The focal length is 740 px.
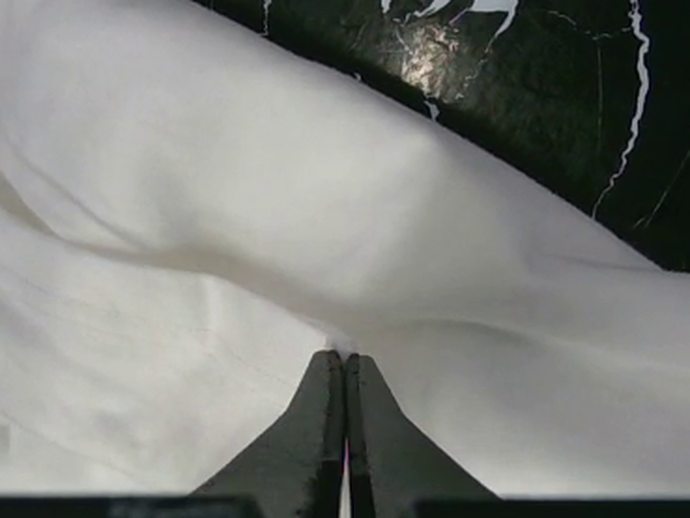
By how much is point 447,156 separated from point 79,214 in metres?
0.10

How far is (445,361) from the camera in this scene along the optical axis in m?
0.16

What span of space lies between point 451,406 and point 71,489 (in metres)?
0.14

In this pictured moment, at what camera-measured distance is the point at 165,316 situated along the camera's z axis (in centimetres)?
18.3

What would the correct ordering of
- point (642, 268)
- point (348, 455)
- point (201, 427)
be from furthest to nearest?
point (201, 427), point (642, 268), point (348, 455)

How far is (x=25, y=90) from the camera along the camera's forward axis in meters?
0.19

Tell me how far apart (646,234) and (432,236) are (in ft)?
0.14

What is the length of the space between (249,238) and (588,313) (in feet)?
0.26

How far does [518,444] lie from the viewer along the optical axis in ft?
0.52

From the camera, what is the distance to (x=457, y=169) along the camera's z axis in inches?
6.09

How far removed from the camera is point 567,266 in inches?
6.00

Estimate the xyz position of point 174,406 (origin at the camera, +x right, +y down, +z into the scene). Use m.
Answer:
(-0.044, 0.038, 0.189)

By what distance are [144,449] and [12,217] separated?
0.237 feet

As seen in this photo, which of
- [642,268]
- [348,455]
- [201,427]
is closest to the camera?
[348,455]

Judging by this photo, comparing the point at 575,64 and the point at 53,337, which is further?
the point at 53,337

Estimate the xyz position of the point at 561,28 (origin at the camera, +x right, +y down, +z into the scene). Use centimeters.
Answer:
(4.4, -4.7, 14.9)

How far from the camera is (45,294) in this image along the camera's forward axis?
0.20m

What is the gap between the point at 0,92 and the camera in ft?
0.64

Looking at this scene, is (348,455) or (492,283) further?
(492,283)

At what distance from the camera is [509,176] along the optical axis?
0.16 metres

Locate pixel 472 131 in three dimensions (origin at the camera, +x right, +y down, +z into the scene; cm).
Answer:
(2.8, -2.8, 16.2)

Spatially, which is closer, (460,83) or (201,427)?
(460,83)

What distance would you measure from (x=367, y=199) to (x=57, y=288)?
9.1cm
